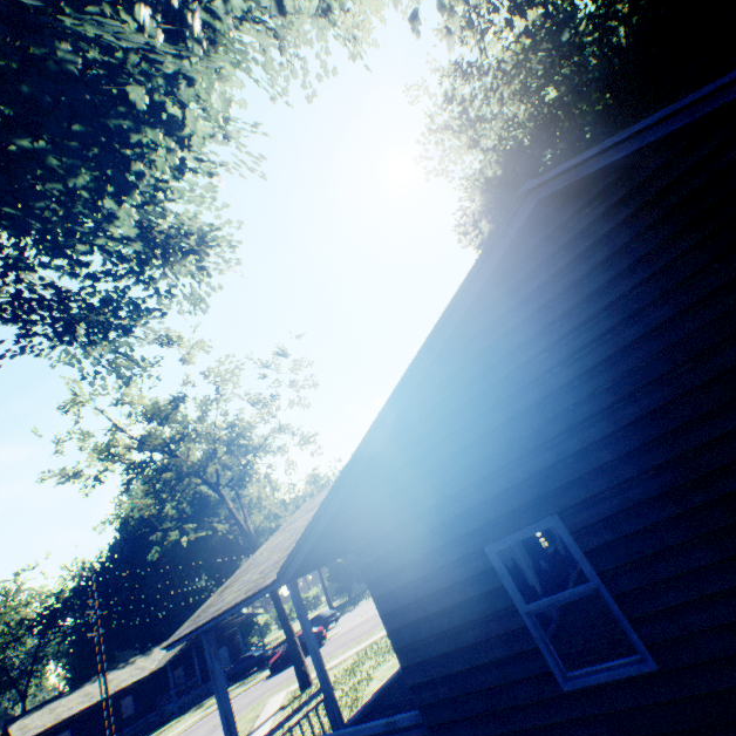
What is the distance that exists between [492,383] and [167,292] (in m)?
18.4

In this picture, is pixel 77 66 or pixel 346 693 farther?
pixel 346 693

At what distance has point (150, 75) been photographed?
34.9ft

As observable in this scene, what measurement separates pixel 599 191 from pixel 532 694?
19.3 feet

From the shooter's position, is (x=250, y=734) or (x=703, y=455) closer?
(x=703, y=455)

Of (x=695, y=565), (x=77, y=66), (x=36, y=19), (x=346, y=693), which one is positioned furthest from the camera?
(x=346, y=693)

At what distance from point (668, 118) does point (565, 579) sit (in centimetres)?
1105

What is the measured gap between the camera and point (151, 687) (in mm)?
39511

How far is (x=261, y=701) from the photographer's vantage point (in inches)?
863

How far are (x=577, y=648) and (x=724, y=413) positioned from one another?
604cm

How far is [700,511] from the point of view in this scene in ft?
11.8

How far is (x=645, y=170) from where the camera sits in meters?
4.11

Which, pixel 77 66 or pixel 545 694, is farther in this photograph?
pixel 77 66

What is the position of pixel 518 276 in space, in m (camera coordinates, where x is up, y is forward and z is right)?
(1.19, 4.83, 1.95)

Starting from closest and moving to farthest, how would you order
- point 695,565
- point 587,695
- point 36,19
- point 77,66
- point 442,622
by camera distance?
point 695,565, point 587,695, point 442,622, point 36,19, point 77,66

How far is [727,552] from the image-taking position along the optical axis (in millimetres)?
3476

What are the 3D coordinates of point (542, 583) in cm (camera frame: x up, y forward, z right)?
(-537, 935, 435)

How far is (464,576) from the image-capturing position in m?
4.92

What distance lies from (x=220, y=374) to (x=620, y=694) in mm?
20709

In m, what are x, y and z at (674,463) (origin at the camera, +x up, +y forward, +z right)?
(-0.96, 3.75, 3.08)

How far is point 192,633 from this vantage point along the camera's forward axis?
24.9 ft

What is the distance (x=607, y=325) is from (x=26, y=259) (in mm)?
17839

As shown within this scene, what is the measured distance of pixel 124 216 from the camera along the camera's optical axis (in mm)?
11169
